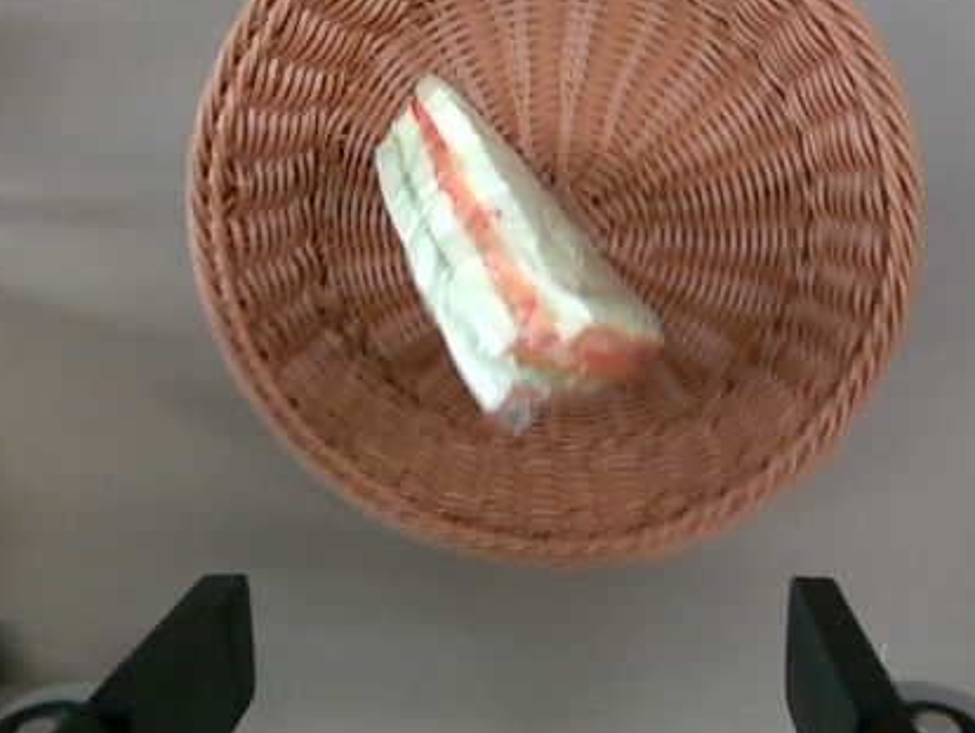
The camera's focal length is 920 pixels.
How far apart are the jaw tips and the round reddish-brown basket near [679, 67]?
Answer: The gap is 0.273 metres.
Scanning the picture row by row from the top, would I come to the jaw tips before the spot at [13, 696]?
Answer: Yes.
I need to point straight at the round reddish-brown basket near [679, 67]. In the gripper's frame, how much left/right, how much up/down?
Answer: Move the gripper 0.049 metres to the right and 0.111 metres up.
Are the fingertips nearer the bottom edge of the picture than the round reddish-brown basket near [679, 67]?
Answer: Yes.
